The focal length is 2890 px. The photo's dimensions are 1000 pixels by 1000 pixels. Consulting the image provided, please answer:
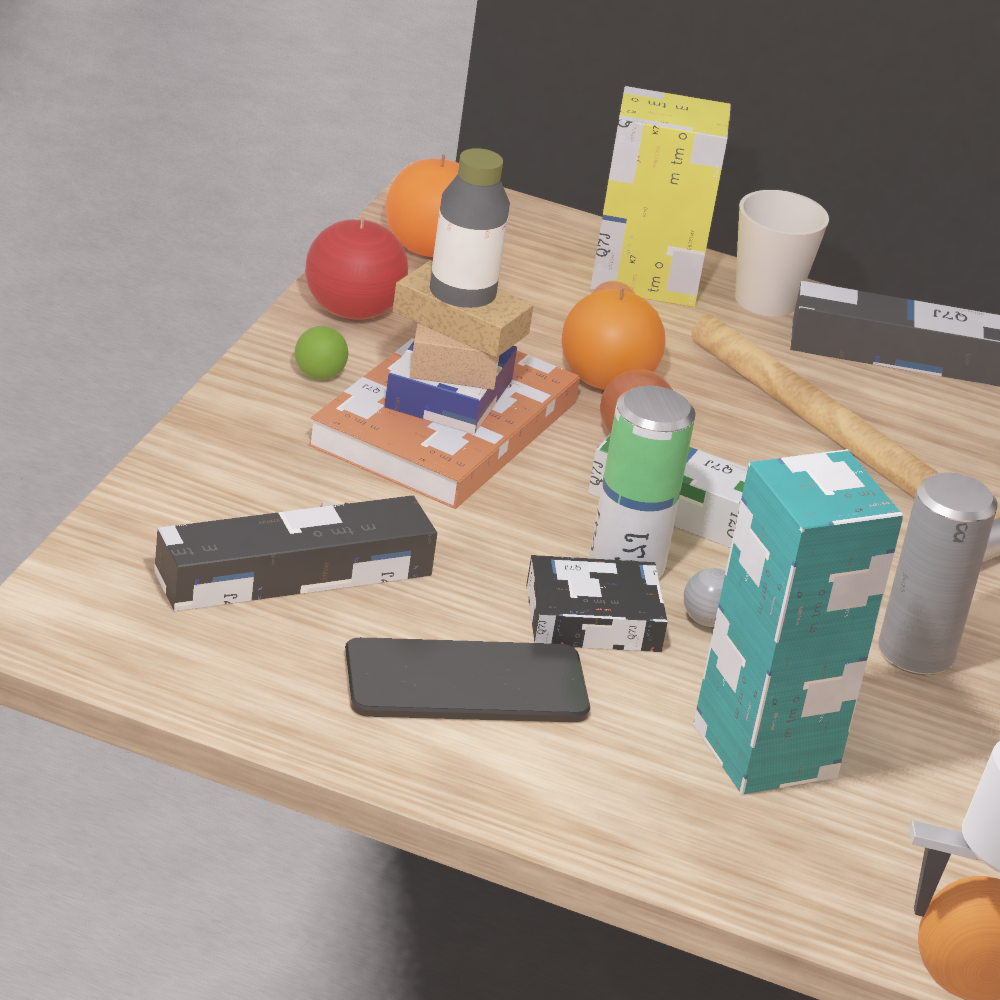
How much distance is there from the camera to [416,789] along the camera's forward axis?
69.71 inches

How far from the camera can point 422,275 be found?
6.778 feet

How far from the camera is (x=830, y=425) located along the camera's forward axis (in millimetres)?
2150

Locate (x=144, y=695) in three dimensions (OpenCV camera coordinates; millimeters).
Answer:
(-223, 123, 1812)

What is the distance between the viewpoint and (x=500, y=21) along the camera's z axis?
252.2cm

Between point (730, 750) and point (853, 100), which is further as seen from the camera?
point (853, 100)

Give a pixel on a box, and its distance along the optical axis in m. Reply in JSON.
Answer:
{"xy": [294, 552], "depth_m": 1.897}

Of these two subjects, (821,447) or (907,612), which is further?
(821,447)

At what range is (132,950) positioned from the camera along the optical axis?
2.636 m

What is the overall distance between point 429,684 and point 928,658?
339 mm

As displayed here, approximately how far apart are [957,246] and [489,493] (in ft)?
2.031

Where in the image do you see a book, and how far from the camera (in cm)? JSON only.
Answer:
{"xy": [436, 446], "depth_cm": 204.4}

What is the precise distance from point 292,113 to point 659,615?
2.253m

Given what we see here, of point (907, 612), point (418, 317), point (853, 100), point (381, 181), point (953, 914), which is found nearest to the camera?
point (953, 914)

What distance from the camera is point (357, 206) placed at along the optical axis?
12.602 feet

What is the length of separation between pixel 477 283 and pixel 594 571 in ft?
0.763

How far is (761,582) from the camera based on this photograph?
5.732 ft

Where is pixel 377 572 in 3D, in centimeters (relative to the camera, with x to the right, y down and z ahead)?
(-8.2, 4.9, 193.5)

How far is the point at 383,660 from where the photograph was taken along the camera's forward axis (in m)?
1.859
